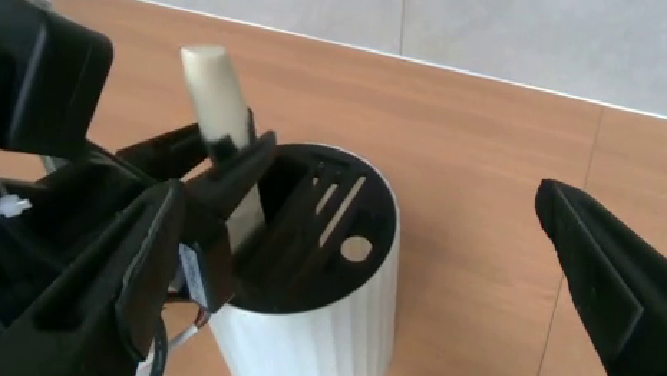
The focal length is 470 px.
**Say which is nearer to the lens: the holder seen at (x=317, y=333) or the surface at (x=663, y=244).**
Closer: the holder seen at (x=317, y=333)

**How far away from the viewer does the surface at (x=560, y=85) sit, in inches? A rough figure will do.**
28 inches, roughly.

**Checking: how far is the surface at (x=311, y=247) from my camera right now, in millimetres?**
That's 306 millimetres.

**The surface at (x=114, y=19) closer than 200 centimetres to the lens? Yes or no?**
yes

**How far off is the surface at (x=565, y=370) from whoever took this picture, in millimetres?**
It's 437 millimetres away.

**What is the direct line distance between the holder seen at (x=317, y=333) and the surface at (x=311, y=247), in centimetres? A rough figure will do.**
They're about 5 centimetres apart.

